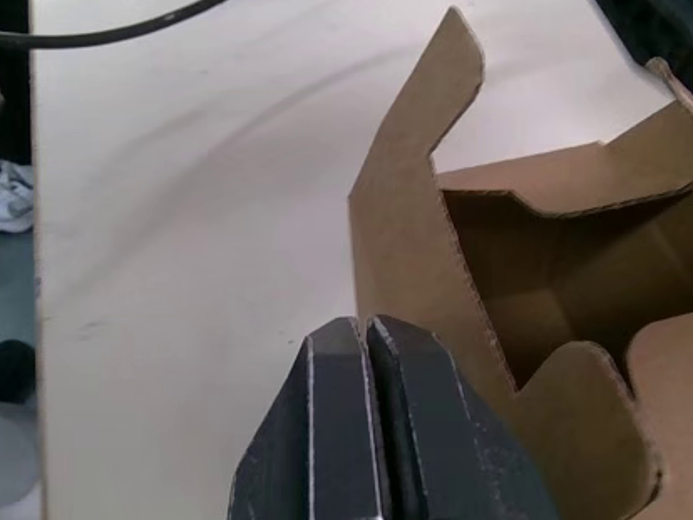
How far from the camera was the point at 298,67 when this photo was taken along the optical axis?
294 mm

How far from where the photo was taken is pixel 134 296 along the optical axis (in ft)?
0.751

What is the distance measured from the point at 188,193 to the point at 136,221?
23mm

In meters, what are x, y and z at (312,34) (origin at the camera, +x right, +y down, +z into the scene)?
(-0.016, -0.103, 0.305)

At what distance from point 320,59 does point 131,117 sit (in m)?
0.087

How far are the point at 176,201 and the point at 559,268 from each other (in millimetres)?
147

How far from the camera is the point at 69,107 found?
0.292 meters

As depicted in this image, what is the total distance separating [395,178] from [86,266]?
0.160 m

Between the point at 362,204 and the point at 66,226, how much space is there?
16.7 centimetres

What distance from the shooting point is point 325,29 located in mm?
307

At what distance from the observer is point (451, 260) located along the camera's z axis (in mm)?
103

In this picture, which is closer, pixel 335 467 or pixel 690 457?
pixel 335 467

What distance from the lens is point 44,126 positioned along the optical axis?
0.287 meters

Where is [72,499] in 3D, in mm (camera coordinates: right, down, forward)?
(-82, 72, 187)

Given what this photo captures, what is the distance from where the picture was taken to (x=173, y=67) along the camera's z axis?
30.1 cm

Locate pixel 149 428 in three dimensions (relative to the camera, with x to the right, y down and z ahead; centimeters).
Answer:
(-6.2, 5.3, 19.8)

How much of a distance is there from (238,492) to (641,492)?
0.042 metres

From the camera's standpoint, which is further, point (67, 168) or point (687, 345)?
point (67, 168)

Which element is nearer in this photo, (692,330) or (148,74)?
(692,330)

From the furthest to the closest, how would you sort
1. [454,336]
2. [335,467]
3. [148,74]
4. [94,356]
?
[148,74], [94,356], [454,336], [335,467]

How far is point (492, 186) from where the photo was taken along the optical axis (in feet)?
0.507

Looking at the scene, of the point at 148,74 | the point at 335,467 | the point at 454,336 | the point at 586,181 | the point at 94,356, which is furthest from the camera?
the point at 148,74

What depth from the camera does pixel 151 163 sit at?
0.268 metres
